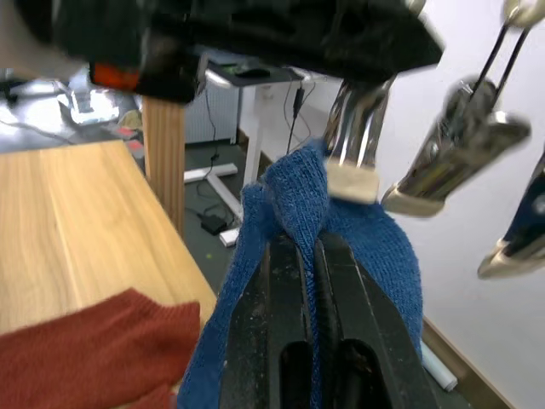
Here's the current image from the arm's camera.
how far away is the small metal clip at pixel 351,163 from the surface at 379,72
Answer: 0.031 m
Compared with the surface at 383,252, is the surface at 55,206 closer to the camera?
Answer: No
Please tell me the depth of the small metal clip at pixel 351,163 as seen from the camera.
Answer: 0.117 m
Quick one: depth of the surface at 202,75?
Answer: 0.116 m
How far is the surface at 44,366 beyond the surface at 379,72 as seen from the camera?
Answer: 0.124 m
